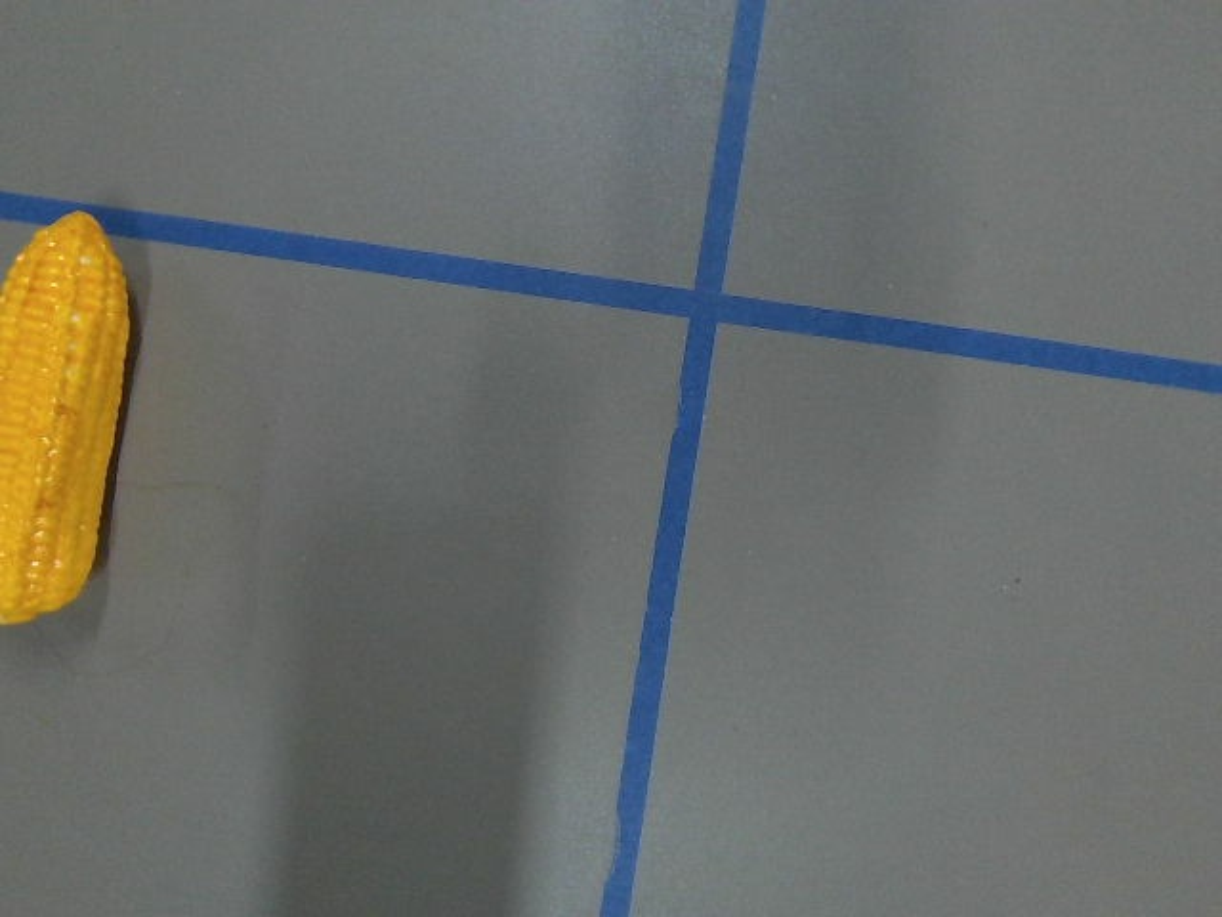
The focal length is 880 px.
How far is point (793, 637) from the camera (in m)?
0.32
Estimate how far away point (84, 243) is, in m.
0.29
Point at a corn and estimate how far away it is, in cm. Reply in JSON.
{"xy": [58, 430], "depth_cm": 28.2}
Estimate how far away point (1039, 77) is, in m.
0.32
